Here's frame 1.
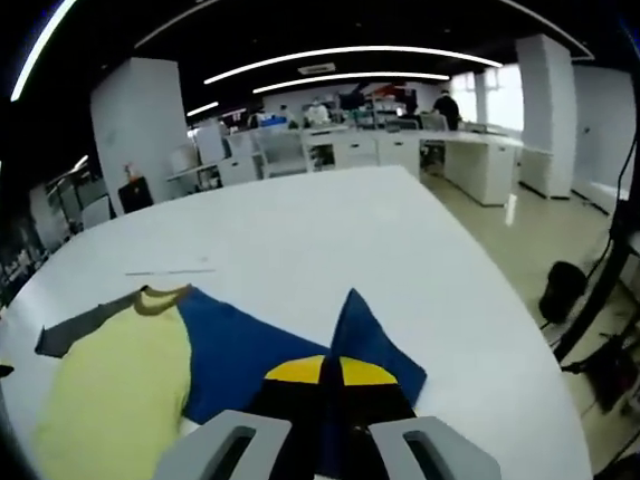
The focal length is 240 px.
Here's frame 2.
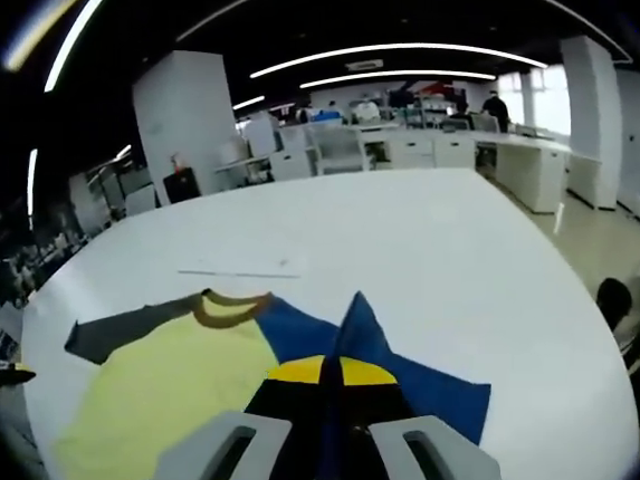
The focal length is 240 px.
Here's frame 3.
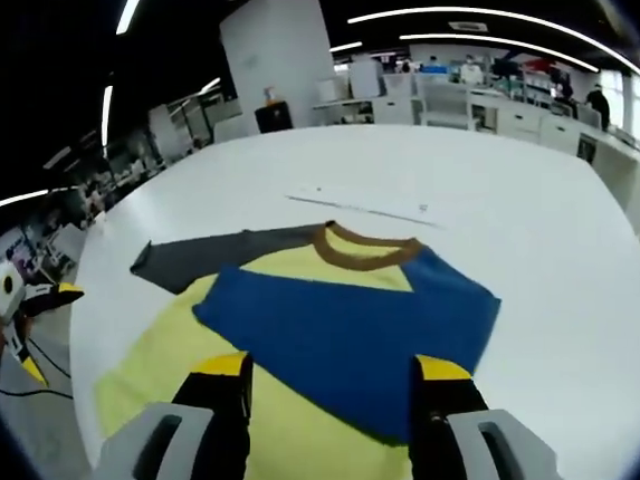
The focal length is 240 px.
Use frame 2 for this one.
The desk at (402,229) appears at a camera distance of 40 cm.
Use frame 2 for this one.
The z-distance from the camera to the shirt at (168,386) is 20 cm.
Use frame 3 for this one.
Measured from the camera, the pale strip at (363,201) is 37 cm away.
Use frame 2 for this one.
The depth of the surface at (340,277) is 33 cm.
